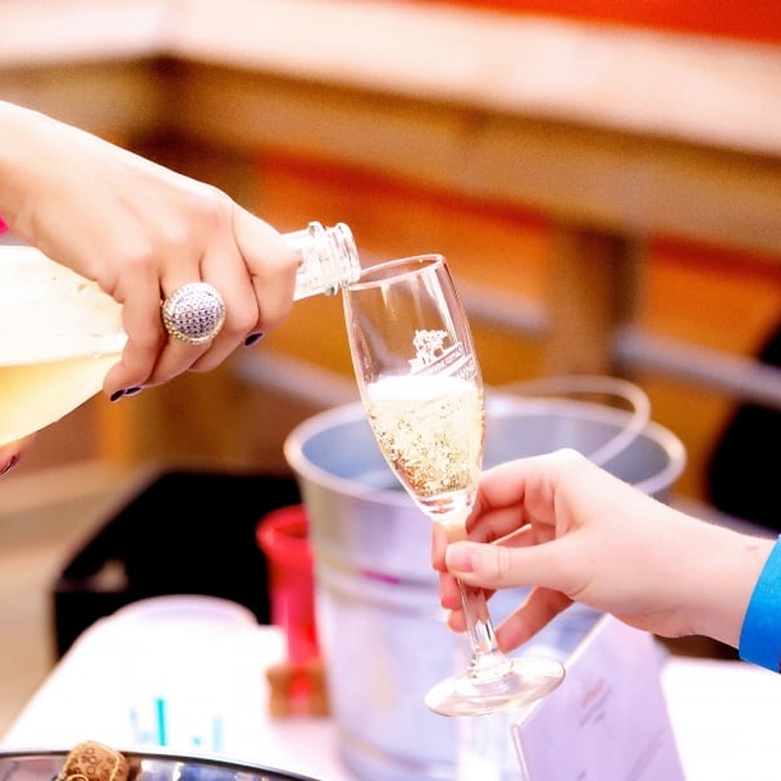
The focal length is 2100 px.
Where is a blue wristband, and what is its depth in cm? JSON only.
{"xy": [777, 598], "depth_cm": 86.8}
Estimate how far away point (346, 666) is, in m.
1.07
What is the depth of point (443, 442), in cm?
91.3
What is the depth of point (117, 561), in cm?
172.2
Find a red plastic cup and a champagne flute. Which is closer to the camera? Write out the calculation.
Red plastic cup: at (291, 579), depth: about 119.4 cm
Champagne flute: at (434, 443), depth: about 91.3 cm
Depths: 91.3 < 119.4
Answer: champagne flute
